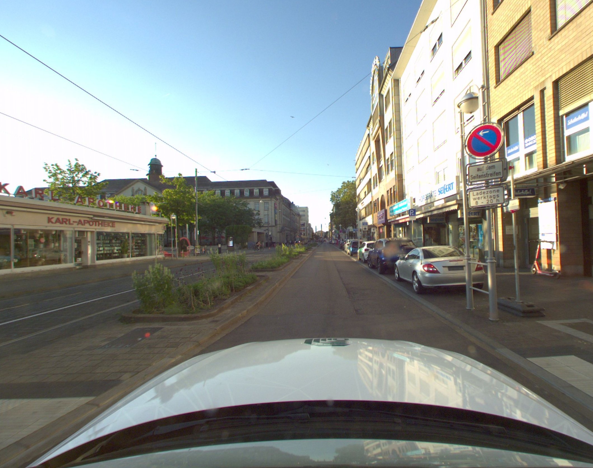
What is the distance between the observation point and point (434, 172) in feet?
57.7

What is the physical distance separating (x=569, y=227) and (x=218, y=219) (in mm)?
58728

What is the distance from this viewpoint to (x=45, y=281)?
13908 mm

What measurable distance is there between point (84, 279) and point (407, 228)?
22.4 m

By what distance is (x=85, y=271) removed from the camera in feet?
61.5

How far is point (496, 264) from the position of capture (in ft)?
36.3

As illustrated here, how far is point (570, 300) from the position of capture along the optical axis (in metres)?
5.34

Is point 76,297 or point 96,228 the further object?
point 96,228

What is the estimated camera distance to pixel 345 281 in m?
10.4

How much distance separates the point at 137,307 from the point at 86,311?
3.76ft

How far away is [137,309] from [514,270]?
12.5m

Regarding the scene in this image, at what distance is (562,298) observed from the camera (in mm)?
5566

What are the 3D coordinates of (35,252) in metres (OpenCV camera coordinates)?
(-14.61, 1.06, 16.94)

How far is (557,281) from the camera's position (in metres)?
7.25

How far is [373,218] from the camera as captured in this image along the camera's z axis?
37697 millimetres

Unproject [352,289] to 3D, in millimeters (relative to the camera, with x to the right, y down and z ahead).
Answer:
(1826, 1767, 8582)

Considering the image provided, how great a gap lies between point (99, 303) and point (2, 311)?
2.21m

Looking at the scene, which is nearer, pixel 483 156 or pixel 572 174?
pixel 483 156

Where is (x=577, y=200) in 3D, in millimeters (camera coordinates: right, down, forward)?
(9047, -1065, 7863)

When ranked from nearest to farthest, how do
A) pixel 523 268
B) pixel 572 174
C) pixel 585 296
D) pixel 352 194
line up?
pixel 585 296
pixel 572 174
pixel 523 268
pixel 352 194

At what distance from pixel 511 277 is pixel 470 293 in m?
3.11

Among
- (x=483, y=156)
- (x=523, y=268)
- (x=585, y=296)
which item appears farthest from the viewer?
(x=523, y=268)

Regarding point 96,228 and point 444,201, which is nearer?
point 444,201
